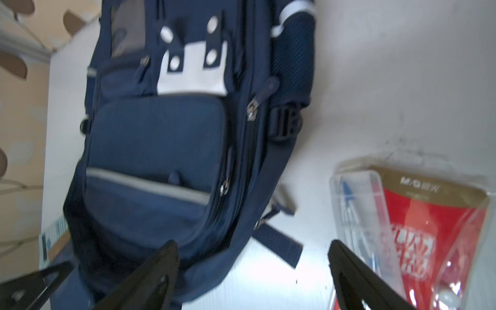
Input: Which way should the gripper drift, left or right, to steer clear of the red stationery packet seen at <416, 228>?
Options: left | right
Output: left
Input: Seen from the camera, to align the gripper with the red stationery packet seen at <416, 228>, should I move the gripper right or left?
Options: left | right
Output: right
